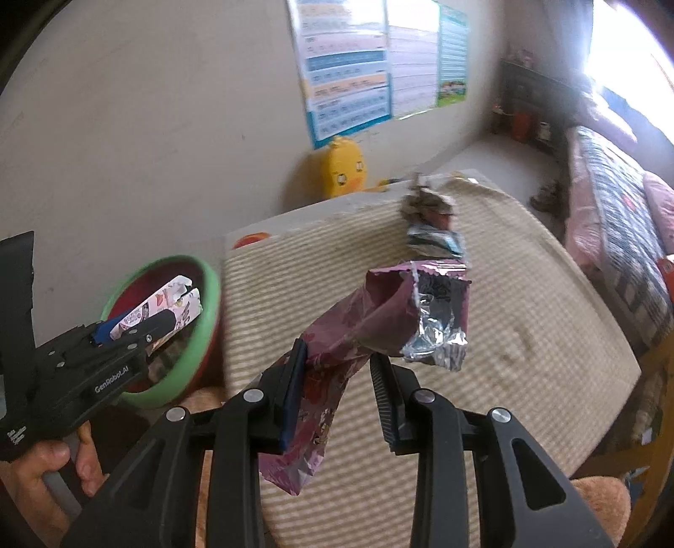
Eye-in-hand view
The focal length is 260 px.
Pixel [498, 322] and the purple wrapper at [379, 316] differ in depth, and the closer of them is the purple wrapper at [379, 316].
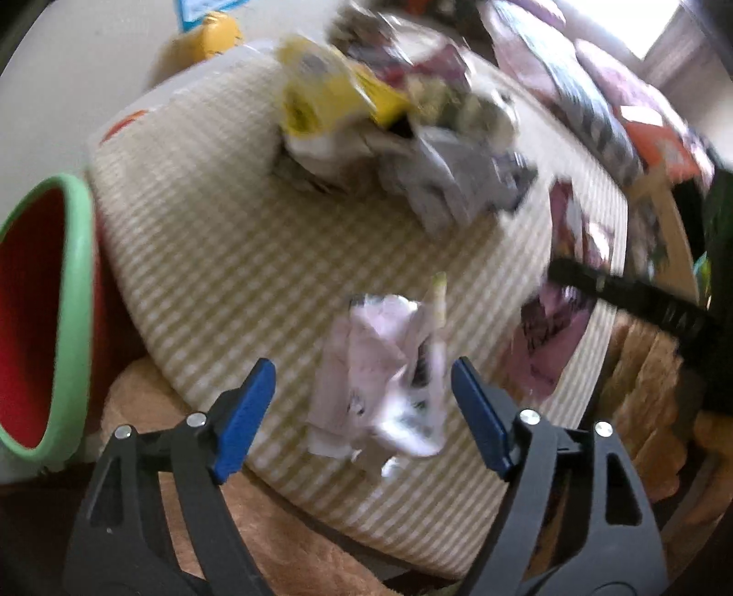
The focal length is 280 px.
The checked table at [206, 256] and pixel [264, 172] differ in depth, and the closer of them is the checked table at [206, 256].
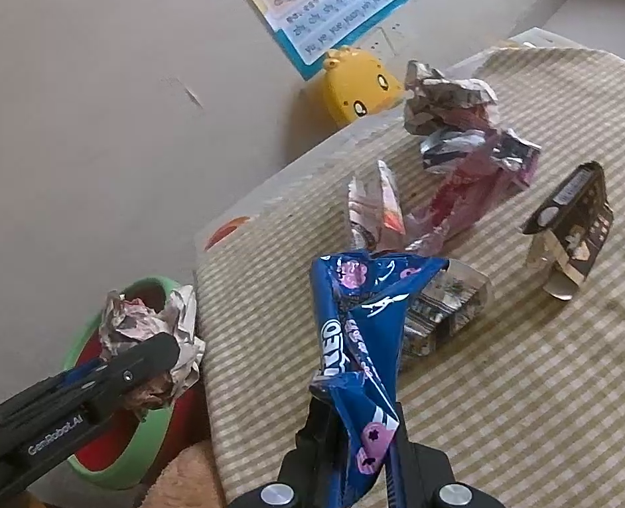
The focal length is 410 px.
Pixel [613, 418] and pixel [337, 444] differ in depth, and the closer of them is pixel [337, 444].
